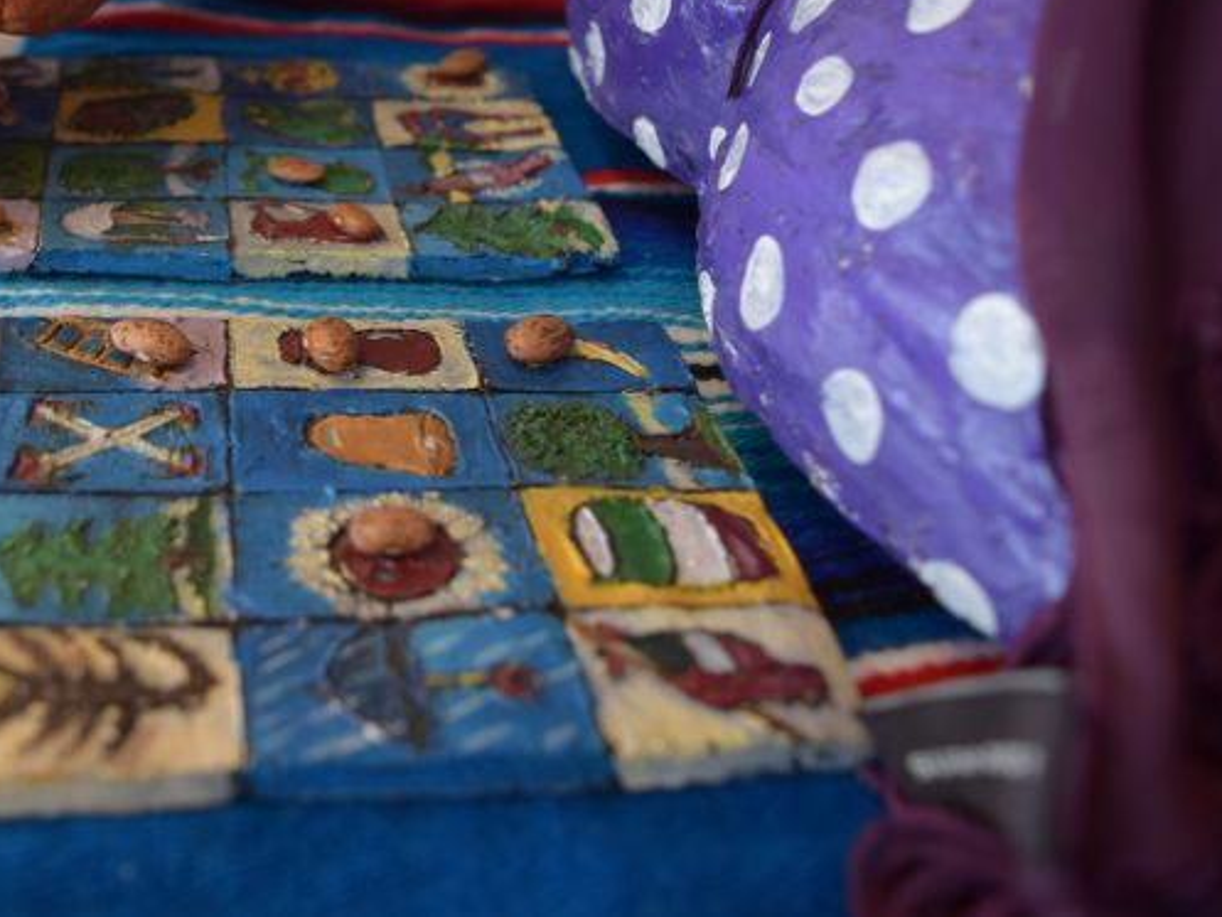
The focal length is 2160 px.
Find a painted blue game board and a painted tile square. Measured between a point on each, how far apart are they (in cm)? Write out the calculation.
Painted blue game board: at (224, 578), depth ≈ 29.8 cm
Painted tile square: at (416, 709), depth ≈ 28.1 cm
Gap in the image plane ≈ 3.0 cm
Depth gap = 29.8 - 28.1 = 1.7 cm
Total distance = √(gap in the image plane² + depth gap²) = √(3.0² + 1.7²) = 3.4 cm
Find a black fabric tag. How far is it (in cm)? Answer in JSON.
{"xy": [984, 751], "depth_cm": 26.1}
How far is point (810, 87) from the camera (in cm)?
31.7
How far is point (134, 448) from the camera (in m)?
0.322
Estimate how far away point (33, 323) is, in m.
0.353
